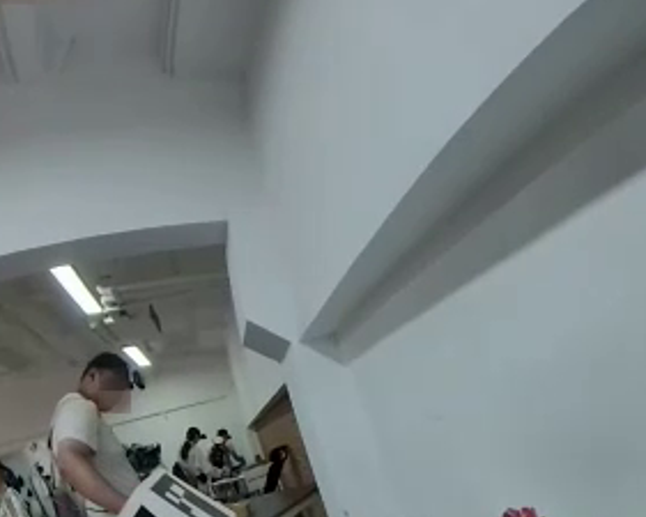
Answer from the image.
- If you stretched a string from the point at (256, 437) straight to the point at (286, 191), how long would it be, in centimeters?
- 499.1 centimeters
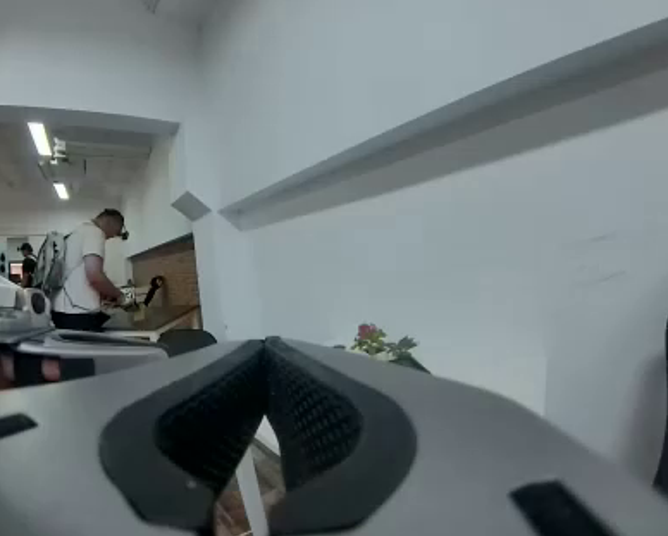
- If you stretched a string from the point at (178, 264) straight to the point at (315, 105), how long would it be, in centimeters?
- 255.3 centimeters
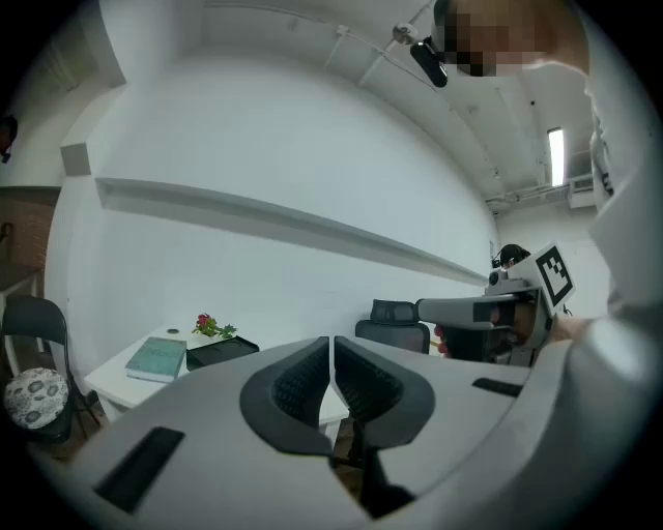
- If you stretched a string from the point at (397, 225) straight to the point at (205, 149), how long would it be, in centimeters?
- 127.7 centimeters
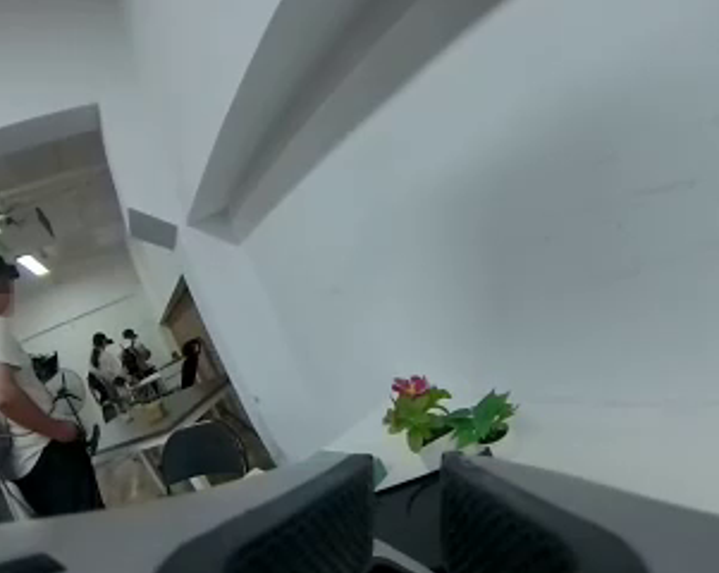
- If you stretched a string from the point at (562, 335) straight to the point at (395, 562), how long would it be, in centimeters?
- 38.0 centimeters
